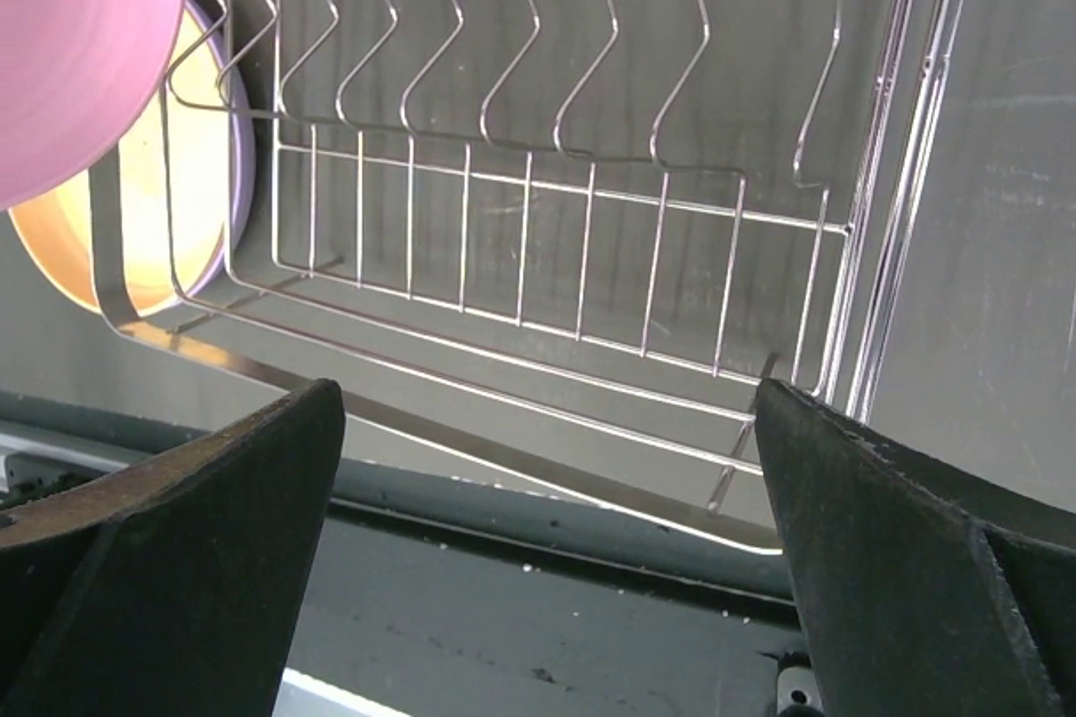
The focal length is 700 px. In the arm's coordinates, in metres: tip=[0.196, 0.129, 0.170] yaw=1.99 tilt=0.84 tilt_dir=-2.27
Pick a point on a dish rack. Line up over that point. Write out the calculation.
Dish rack: pixel (594, 126)
Going straight down, the gripper lands at: (721, 301)
Offset right in the picture ≈ -0.057 m
Offset up in the picture ≈ 0.074 m
Picture right, in the arm's axes = (cos(yaw), sin(yaw)) = (cos(1.99), sin(1.99)) = (-0.407, 0.913)
Picture up, in the arm's axes = (-sin(yaw), cos(yaw)) = (-0.913, -0.407)
Move = offset right · picture right + offset up · picture up = -0.057 · (-0.407, 0.913) + 0.074 · (-0.913, -0.407) = (-0.044, -0.082) m
Goal = tip + move = (0.196, 0.129) + (-0.044, -0.082) = (0.152, 0.047) m
Length of the move = √((-0.044)² + (-0.082)²) = 0.093 m
Lined up before the move (within 0.02 m)? 0.093 ≥ 0.02, so no
